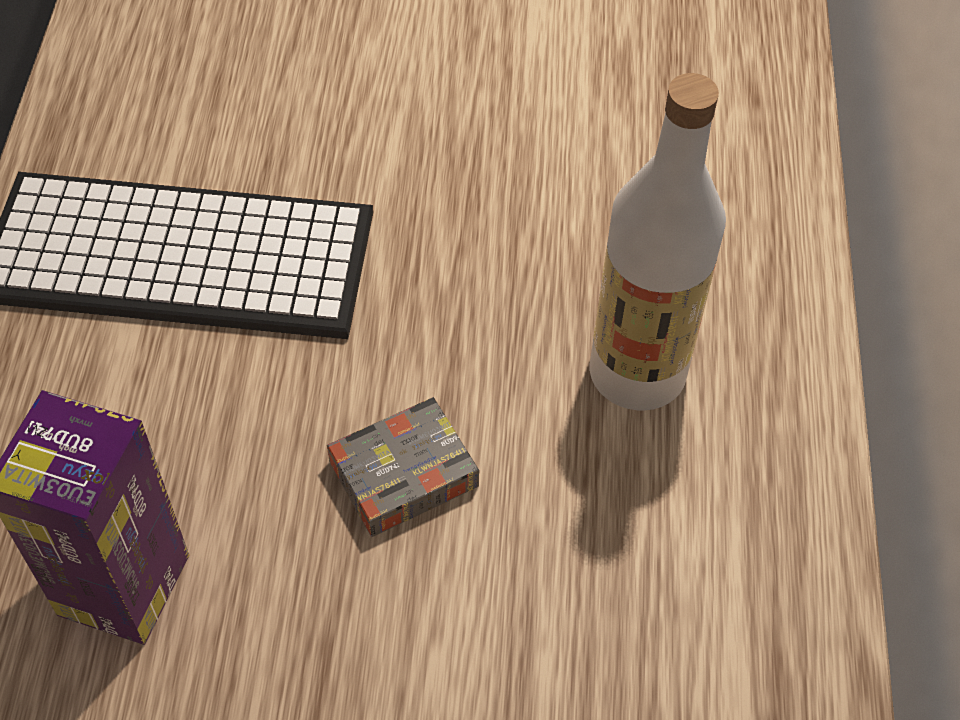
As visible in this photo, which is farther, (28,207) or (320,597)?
(28,207)

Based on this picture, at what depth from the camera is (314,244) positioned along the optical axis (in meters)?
1.12

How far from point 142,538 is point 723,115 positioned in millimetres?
645

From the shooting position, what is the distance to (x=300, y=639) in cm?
95.3

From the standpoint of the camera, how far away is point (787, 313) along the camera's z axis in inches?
43.88

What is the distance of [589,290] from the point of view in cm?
112.4

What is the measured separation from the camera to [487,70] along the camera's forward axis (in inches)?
49.67

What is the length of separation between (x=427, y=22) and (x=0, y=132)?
2.690 ft

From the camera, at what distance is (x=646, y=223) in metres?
0.90

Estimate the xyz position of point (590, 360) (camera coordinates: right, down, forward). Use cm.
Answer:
(8.5, 0.0, 107.6)

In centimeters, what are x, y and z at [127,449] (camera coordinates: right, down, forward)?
(-20.9, 5.3, 82.6)

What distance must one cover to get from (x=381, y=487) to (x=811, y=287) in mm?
396

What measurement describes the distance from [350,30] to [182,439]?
452 millimetres

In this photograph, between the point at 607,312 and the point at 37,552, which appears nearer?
the point at 37,552

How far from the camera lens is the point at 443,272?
113.2 cm

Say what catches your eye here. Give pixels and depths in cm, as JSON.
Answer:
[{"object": "keyboard", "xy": [182, 254], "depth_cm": 111.7}]

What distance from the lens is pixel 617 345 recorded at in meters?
1.00

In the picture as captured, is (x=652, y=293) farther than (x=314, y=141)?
No
